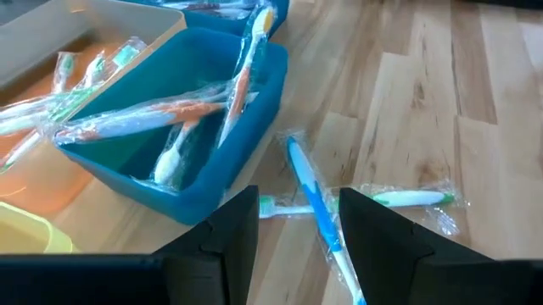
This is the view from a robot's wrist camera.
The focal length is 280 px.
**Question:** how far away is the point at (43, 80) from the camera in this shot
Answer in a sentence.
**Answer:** Measured from the camera, the point at (43, 80) is 0.339 meters away.

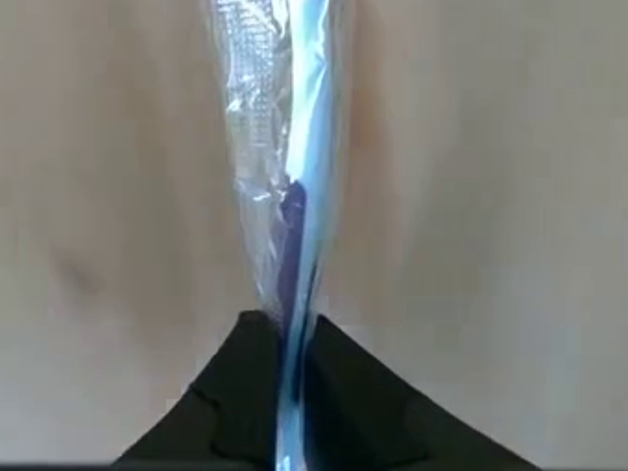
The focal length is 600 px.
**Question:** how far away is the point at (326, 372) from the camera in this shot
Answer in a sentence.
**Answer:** Measured from the camera, the point at (326, 372) is 0.082 meters away.

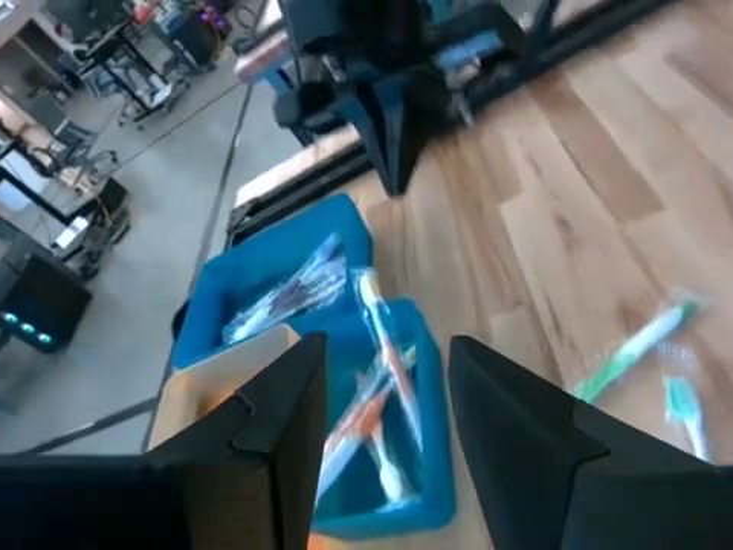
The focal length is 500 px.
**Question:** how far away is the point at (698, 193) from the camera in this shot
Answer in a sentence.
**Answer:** Measured from the camera, the point at (698, 193) is 0.434 meters away.

